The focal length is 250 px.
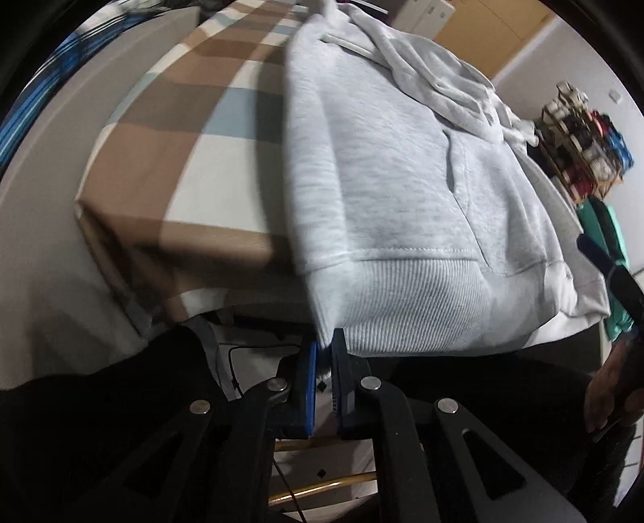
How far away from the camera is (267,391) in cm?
6.6

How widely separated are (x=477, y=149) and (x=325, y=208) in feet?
0.51

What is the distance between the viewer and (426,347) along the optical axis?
0.12 metres

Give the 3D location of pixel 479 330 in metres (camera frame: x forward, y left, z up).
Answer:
(0.120, -0.091, -0.031)

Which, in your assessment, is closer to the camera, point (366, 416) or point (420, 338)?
point (366, 416)

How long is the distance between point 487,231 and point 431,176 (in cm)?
5.5

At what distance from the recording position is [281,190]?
10.5 cm

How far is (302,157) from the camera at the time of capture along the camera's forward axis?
0.10 metres

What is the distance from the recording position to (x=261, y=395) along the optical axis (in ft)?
0.21

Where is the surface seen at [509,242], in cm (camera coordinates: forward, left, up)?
(14.1, -13.4, 2.4)

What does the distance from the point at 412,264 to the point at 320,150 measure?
6.4 centimetres

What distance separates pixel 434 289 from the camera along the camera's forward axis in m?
0.10

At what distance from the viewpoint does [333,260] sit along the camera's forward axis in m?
0.09

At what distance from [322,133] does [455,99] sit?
0.14m

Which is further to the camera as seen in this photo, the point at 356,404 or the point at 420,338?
the point at 420,338

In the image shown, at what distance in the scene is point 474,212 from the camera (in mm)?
134

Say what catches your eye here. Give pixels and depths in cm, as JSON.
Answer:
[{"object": "light grey hoodie", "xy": [386, 181], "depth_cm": 10.7}]

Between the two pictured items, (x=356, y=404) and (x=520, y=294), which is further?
(x=520, y=294)
